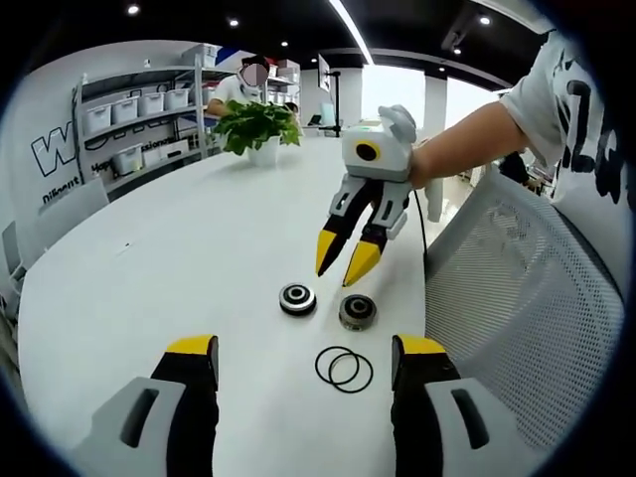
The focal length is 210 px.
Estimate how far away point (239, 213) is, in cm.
46.1
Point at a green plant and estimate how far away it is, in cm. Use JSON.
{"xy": [252, 123], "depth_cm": 69.5}
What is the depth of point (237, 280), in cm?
28.3
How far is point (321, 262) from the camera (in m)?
0.222
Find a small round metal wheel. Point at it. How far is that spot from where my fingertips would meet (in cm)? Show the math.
Where the fingertips would meet: at (320, 340), depth ≈ 11.6 cm
Small round metal wheel: at (296, 298), depth ≈ 23.2 cm
Ahead = object depth - fingertip depth = 23.2 - 11.6 = 11.6 cm
Right of the fingertips ≈ -2.4 cm
Down from the fingertips ≈ 0.5 cm
Total distance = sqrt(ahead^2 + right^2 + down^2) = sqrt(11.6^2 + (-2.4)^2 + 0.5^2) = 11.9 cm
